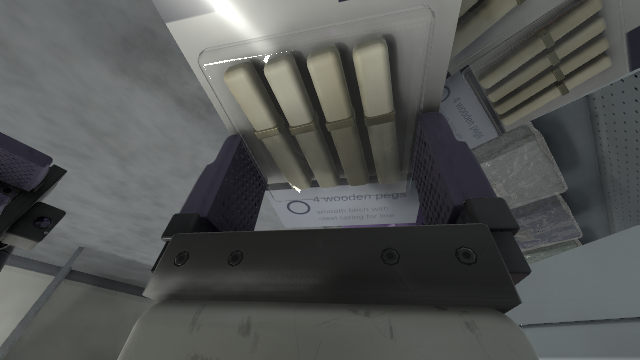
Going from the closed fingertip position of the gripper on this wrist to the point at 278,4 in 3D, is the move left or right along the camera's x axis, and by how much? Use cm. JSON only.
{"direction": "left", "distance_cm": 2.1}

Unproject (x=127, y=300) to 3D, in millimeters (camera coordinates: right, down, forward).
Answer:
(-1841, 1152, 2253)

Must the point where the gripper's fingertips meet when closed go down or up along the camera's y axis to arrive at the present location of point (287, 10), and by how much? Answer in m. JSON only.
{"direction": "up", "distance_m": 0.045}

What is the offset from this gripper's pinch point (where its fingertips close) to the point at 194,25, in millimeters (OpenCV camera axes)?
(-54, -44, -40)

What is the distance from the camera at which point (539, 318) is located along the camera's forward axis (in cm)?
16.9

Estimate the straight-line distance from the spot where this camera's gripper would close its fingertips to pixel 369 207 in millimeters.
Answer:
62

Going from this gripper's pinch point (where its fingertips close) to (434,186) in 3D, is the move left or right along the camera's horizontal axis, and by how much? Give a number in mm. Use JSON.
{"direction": "right", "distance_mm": 38}

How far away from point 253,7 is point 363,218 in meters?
0.147

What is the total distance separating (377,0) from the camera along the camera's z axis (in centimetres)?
8.0

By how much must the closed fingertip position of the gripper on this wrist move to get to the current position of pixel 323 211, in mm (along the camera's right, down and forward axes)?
(-4, 40, 50)

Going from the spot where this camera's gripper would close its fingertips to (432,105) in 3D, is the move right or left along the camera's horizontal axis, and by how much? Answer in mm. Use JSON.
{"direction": "right", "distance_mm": 45}

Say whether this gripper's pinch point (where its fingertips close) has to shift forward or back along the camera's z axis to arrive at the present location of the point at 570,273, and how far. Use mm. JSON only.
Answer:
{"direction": "forward", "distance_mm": 40}

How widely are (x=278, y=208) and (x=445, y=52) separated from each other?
0.460ft

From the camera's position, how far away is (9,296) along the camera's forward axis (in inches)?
70.45

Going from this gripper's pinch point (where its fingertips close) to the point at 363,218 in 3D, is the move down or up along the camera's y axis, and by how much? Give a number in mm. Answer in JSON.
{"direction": "down", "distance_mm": 45}

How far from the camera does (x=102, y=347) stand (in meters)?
2.015

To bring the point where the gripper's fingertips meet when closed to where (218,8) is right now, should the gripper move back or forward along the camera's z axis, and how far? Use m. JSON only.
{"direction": "back", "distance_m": 0.045}

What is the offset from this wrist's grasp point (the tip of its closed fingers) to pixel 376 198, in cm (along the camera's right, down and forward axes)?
(3.3, 2.8, 3.3)

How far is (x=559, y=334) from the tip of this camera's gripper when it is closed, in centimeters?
19.8
